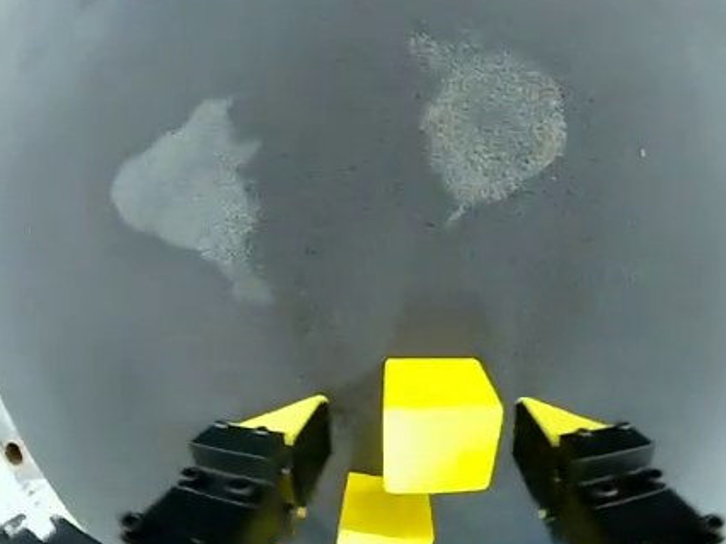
* **estimated depth of pixel [382, 251]:** 10.5cm
* **pixel [680, 341] z-depth:** 9.9cm
* **range to pixel [479, 282]:** 10.4cm
* **pixel [138, 115] depth estimate:** 10.5cm
* **measured distance pixel [138, 115] to pixel [680, 341]:** 22.7cm
